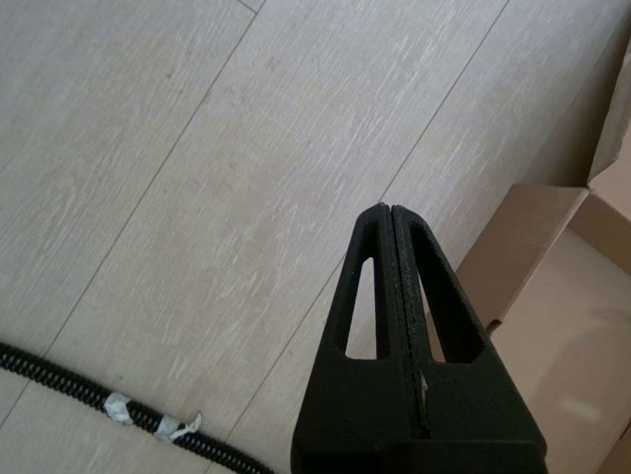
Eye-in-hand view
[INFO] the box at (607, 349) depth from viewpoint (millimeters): 544
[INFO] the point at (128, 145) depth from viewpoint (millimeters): 457
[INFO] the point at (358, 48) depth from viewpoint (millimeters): 469
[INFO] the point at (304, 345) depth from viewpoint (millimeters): 506
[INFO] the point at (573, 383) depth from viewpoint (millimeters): 545
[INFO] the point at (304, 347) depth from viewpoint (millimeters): 506
